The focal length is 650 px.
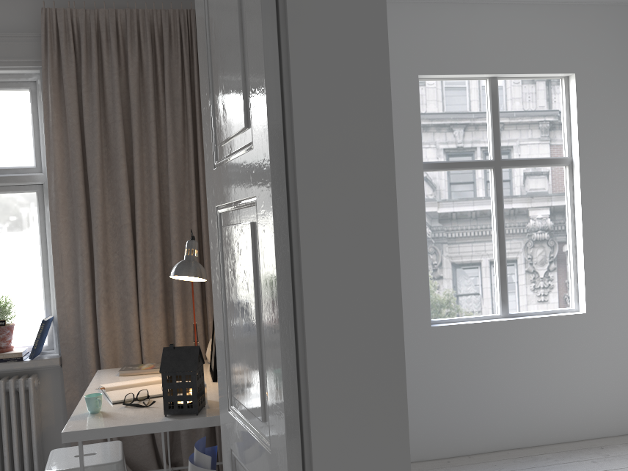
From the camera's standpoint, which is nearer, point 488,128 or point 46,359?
point 46,359

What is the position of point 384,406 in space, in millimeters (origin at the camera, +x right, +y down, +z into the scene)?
(156, 381, 1449)

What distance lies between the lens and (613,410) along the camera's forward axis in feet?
13.7

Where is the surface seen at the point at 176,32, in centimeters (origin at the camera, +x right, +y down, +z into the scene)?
(-74, -109, 352)

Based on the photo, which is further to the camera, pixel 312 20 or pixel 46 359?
pixel 46 359

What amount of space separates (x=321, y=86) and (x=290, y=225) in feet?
1.01

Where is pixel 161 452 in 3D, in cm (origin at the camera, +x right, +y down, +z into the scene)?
(-80, 114, 337)

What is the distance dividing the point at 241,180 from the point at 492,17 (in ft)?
9.65

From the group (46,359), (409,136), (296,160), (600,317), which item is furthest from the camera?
(600,317)

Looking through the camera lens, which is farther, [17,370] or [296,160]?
[17,370]

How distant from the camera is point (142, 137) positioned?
3478 mm

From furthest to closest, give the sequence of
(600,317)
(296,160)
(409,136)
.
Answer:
(600,317)
(409,136)
(296,160)

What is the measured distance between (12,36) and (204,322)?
1.81 m

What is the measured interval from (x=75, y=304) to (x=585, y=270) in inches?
120

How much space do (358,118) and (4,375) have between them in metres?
2.79

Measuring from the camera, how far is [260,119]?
1.45 meters

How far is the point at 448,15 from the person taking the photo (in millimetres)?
3944

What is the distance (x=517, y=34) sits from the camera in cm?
404

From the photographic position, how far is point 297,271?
1.43m

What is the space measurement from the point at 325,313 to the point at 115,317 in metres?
2.27

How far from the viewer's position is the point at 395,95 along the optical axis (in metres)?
3.87

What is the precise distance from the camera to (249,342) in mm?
1649

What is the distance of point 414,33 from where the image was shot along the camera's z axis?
3.90 metres
